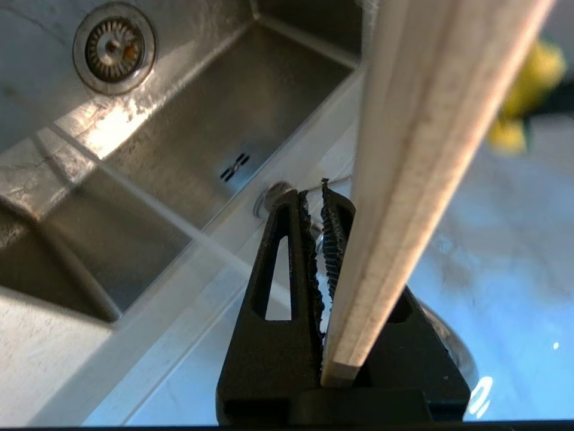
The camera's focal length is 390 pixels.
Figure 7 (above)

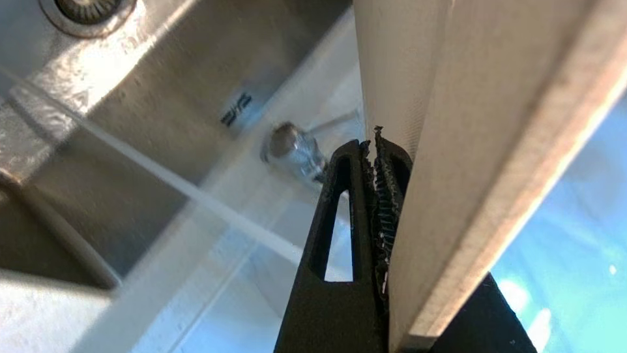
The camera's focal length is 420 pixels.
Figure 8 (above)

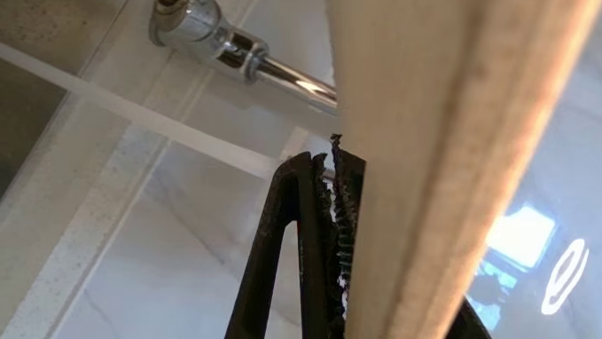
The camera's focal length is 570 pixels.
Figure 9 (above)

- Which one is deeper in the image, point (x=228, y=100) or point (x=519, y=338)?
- Point (x=228, y=100) is more distant.
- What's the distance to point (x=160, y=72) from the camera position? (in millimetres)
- 605 mm, roughly.
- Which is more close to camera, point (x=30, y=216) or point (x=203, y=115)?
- Point (x=30, y=216) is in front.
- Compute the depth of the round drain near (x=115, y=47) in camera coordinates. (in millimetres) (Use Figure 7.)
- About 480 mm.
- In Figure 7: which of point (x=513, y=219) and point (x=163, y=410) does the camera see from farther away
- Probably point (x=513, y=219).
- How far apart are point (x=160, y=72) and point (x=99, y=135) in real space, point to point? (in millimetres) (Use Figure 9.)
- Just about 95 mm.
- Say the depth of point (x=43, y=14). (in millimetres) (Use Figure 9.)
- Approximately 528 mm.
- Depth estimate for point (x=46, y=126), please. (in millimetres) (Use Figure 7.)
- About 461 mm.
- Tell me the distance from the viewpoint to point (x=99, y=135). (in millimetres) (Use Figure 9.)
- Roughly 563 mm from the viewpoint.
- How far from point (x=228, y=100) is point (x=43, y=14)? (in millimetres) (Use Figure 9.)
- I'd say 194 mm.
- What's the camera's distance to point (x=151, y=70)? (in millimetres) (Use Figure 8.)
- It's about 571 mm away.
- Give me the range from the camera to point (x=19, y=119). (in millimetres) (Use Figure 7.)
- The depth is 429 mm.
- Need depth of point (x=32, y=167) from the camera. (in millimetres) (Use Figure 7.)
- 475 mm or so.
